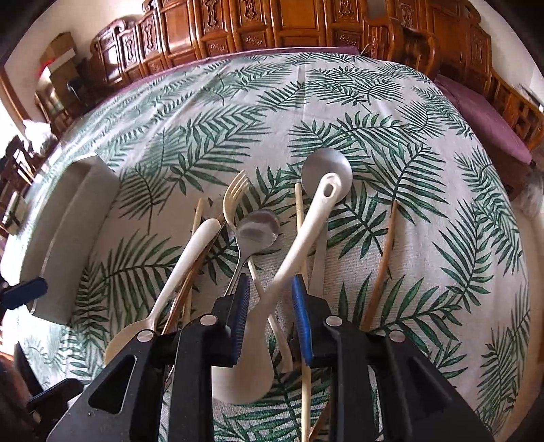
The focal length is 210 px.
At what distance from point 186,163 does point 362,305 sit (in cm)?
21.6

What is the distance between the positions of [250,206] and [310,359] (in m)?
0.129

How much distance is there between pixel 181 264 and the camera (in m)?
0.137

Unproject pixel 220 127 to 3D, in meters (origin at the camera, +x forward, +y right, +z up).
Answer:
(0.236, -0.063, 0.128)

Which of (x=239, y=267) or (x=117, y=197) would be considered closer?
(x=239, y=267)

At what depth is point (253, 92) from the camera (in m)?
0.274

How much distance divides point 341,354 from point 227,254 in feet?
0.367

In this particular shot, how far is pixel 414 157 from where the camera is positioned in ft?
0.574

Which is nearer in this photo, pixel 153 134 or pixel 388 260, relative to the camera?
pixel 388 260

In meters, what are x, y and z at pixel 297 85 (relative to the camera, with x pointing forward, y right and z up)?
(0.270, 0.042, 0.225)

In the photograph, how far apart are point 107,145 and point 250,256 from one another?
1.269 feet

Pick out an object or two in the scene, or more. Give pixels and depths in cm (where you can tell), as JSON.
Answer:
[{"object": "round metal ladle", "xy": [326, 170]}, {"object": "white ceramic spoon", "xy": [306, 231], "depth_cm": 13.7}, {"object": "small metal spoon", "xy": [260, 228], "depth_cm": 14.9}, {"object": "cream spoon", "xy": [190, 258], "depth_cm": 13.9}, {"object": "grey rectangular tray", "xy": [68, 221]}, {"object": "cream fork", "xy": [235, 194], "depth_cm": 16.8}]

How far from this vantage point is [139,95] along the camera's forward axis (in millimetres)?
416

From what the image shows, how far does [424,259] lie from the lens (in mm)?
129

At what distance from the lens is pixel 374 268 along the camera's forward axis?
13.3cm

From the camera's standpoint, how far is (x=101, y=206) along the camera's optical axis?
0.186m

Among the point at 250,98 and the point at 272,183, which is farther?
the point at 250,98

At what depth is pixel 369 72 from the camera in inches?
11.55
